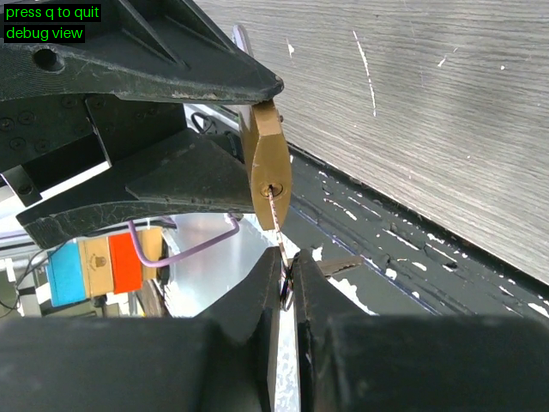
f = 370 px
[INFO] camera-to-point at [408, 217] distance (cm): 31.1
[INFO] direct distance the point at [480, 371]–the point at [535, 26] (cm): 25.6
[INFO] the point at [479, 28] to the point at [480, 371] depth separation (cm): 20.7
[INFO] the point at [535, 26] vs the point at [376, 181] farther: point at [376, 181]
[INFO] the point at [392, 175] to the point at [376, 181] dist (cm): 1.9
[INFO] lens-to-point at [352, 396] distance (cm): 2.9
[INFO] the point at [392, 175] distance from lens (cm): 31.6
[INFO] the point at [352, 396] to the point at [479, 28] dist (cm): 27.7
